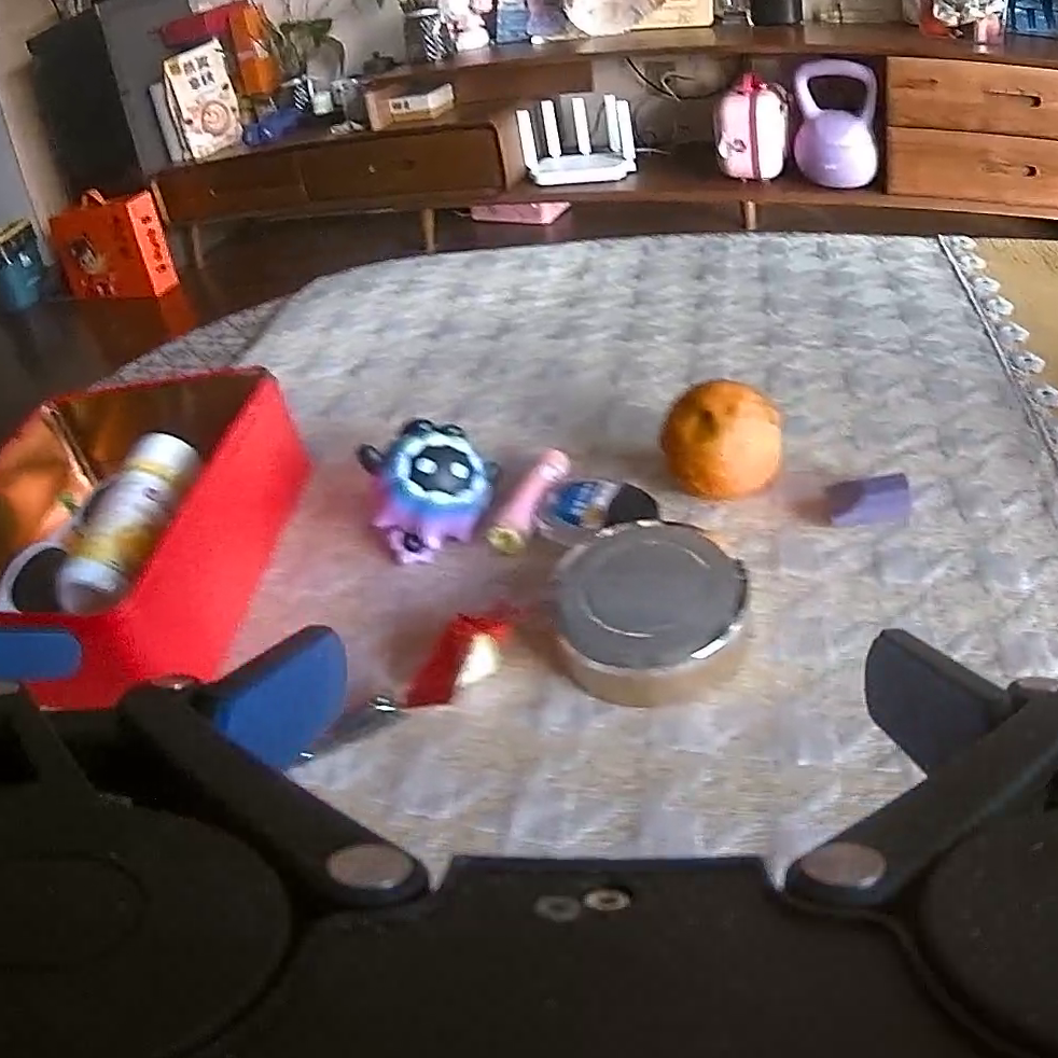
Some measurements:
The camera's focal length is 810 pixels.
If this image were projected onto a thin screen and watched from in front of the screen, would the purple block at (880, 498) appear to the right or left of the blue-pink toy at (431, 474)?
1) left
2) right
2)
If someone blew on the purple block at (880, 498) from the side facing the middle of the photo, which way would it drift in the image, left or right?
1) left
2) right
2)
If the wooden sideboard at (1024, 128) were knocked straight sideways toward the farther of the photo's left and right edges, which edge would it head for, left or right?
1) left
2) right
1)
